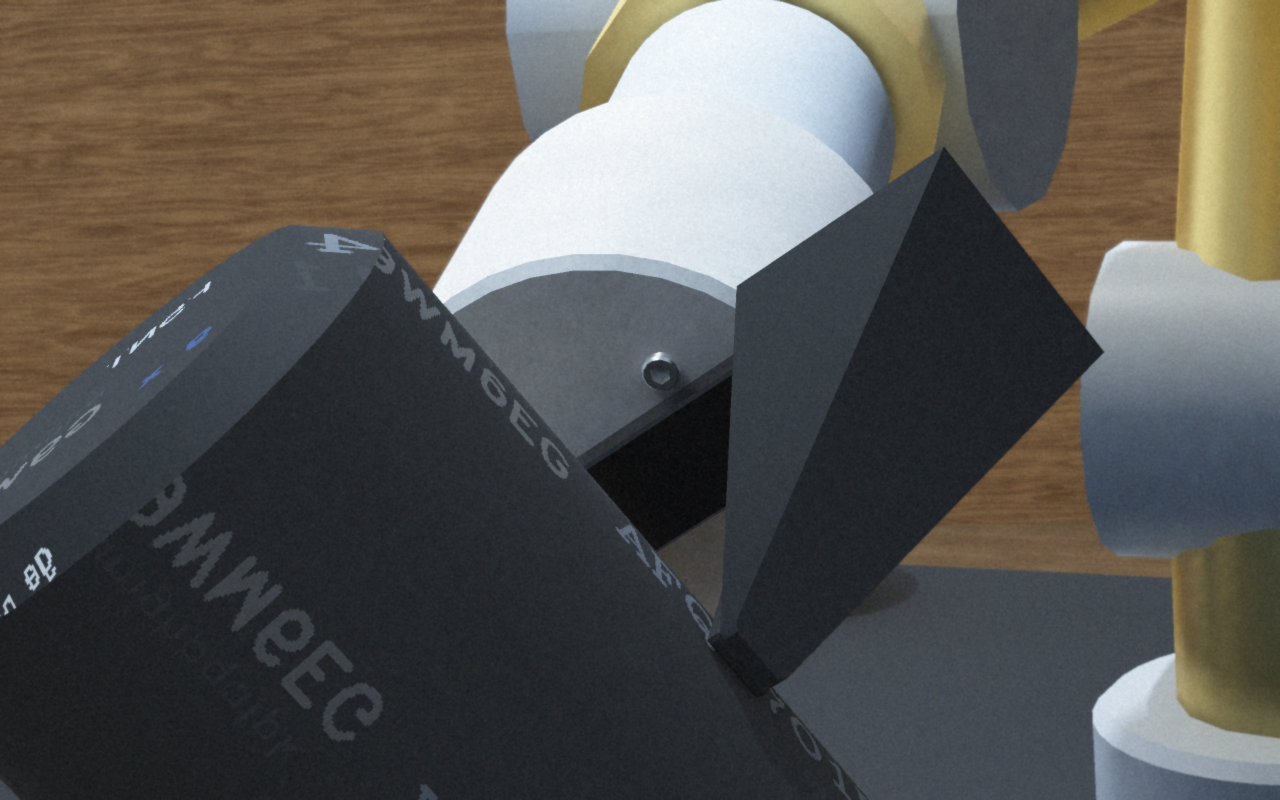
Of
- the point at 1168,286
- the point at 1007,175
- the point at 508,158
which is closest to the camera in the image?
the point at 1007,175

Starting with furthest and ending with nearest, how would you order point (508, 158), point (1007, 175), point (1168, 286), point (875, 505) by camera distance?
point (508, 158) → point (1168, 286) → point (1007, 175) → point (875, 505)

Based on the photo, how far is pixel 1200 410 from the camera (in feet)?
2.190

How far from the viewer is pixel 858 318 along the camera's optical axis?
0.995ft

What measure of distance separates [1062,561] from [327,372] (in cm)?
373.1

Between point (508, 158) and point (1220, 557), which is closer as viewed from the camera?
point (1220, 557)

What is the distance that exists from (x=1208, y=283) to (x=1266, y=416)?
0.130ft

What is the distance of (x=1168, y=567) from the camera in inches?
151.47

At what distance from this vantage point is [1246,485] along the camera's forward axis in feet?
2.193

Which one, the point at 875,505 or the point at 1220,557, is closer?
the point at 875,505

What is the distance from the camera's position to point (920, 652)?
890 mm

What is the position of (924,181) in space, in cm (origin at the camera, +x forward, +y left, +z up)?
(31.5, -3.3, 2.6)

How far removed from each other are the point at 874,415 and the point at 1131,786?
42.3cm

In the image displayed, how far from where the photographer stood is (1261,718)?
27.12 inches

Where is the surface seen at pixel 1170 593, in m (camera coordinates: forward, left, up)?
(0.932, -0.184, -0.067)

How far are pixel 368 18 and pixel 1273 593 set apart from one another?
3.604m

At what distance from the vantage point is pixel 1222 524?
0.680 meters

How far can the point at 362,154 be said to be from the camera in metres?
4.231

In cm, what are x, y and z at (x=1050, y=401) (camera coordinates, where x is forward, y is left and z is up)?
(31.8, -4.8, 0.0)

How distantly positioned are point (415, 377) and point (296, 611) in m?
0.026

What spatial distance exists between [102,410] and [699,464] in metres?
0.100

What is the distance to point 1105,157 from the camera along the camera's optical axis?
3.978m
